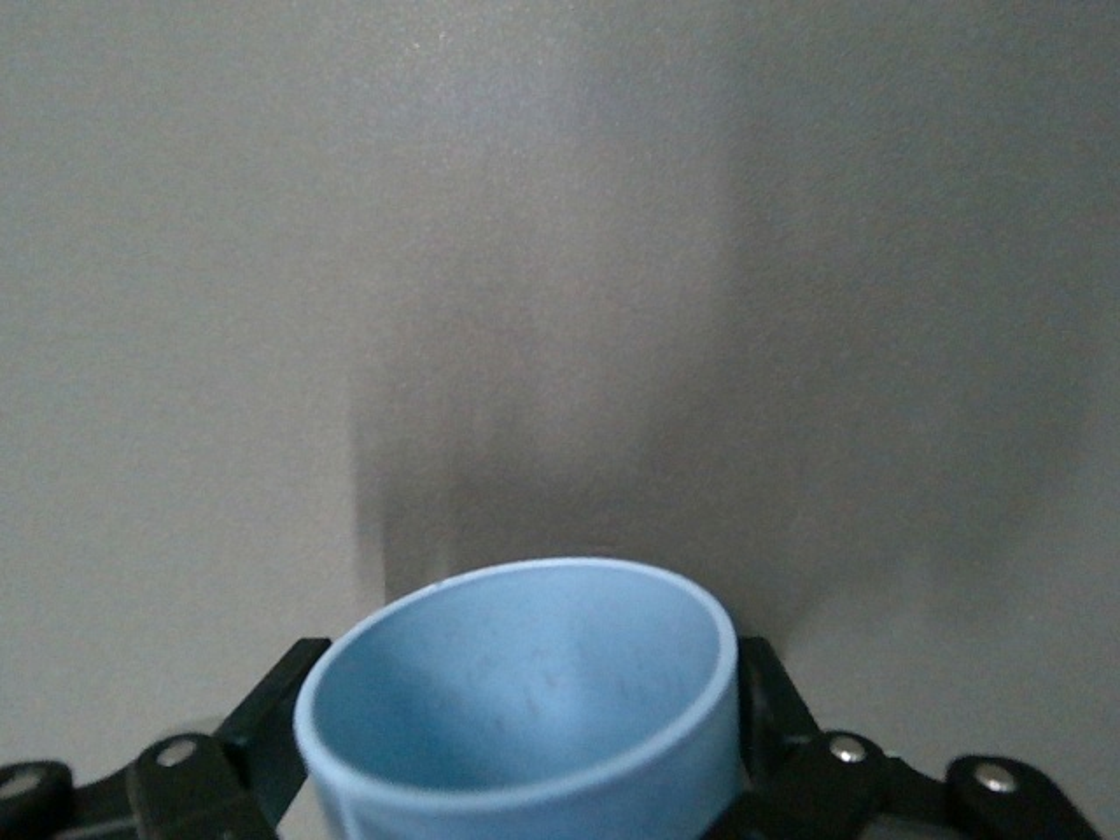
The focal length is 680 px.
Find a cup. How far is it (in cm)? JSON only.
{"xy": [534, 699], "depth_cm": 15.2}
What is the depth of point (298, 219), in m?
0.158
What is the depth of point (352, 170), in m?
0.156
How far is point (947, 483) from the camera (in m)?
0.148
